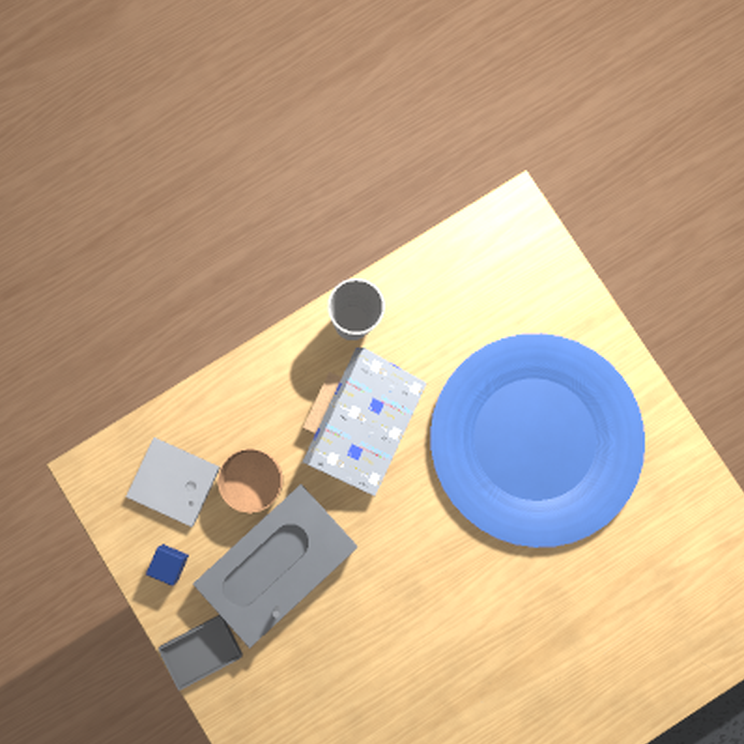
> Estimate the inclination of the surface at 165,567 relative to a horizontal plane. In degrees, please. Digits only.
1
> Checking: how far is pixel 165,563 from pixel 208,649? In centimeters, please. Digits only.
12
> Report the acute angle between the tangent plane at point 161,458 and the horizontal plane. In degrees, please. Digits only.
0
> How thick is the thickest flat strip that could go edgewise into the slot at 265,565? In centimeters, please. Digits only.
4
